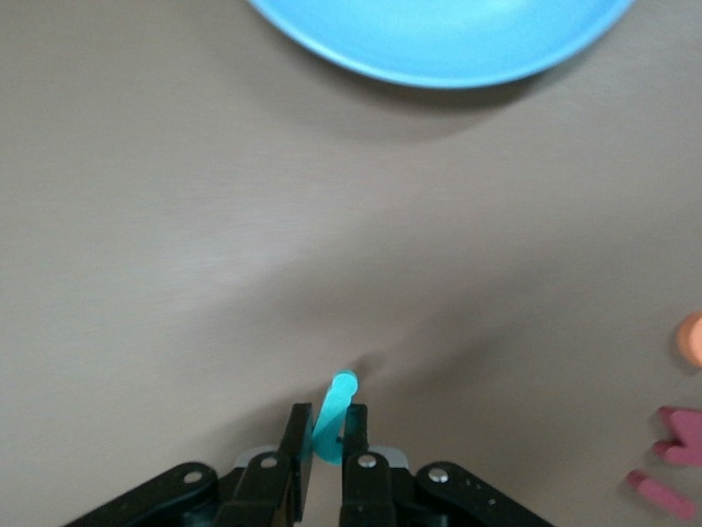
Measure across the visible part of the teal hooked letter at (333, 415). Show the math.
Real size ≈ 3.1 cm
Endpoints: (323, 460), (344, 370)
Size in pixels = √((344 − 323)² + (460 − 370)²) = 92 px
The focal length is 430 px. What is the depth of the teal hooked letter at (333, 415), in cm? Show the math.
Distance = focal length × real size ÷ size in pixels = 430 × 3.1 ÷ 92 = 14.5 cm
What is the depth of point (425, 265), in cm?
19.5
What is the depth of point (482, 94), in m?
0.20
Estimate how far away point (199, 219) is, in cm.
18.9
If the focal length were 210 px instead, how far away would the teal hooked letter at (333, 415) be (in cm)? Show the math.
Distance = focal length × real size ÷ size in pixels = 210 × 3.1 ÷ 92 = 7.1 cm
